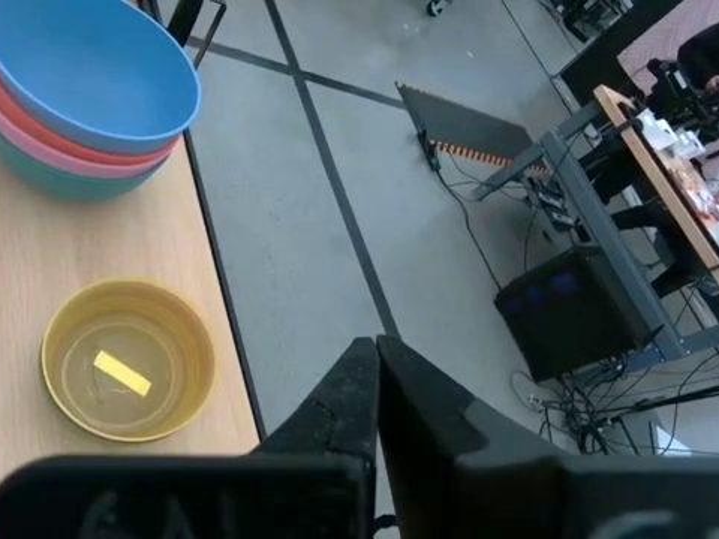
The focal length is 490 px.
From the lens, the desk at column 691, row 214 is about 2.0 m away.
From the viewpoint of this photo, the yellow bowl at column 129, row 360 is 0.4 m away.
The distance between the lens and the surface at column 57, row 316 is 0.3 m.
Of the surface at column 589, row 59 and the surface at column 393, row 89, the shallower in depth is the surface at column 393, row 89.
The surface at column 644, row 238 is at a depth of 3.0 m.
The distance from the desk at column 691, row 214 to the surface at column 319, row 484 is 2.4 m.
